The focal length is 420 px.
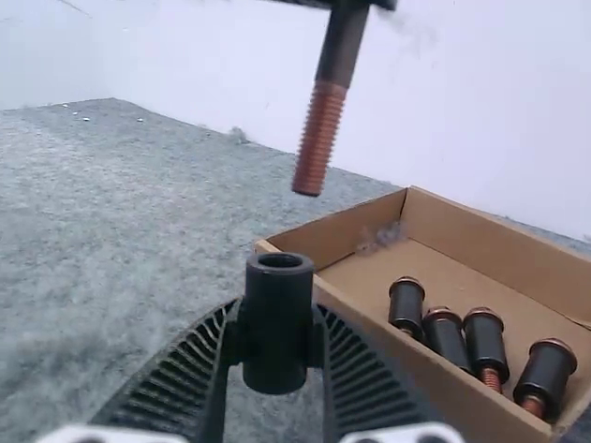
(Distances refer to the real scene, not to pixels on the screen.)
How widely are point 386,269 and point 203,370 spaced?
0.237 meters

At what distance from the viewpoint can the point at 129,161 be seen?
464 millimetres

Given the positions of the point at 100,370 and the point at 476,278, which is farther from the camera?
the point at 476,278

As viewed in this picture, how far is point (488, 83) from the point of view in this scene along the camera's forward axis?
0.404 m

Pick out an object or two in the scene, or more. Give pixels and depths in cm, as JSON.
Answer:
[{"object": "black sleeve", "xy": [278, 311], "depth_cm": 11.5}, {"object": "box", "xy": [520, 259], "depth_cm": 29.7}]

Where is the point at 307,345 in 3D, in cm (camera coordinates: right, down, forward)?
(0.3, 3.5, 12.1)

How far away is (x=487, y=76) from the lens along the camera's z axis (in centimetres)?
40.2

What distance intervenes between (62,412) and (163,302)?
84mm

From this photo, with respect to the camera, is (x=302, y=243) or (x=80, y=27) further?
(x=80, y=27)

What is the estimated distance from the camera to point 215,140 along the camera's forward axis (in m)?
0.560

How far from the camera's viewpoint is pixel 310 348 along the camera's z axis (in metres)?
0.121

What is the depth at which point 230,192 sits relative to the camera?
0.418m

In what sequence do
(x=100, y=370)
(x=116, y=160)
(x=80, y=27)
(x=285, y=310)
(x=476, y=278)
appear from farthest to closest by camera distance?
(x=80, y=27), (x=116, y=160), (x=476, y=278), (x=100, y=370), (x=285, y=310)

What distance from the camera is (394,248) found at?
34.1 centimetres

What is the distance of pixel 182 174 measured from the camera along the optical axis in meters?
0.445

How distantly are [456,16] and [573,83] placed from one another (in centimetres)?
11.9

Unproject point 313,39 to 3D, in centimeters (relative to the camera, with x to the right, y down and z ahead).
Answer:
(2.0, -20.5, 47.8)

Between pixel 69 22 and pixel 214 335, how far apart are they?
0.746m
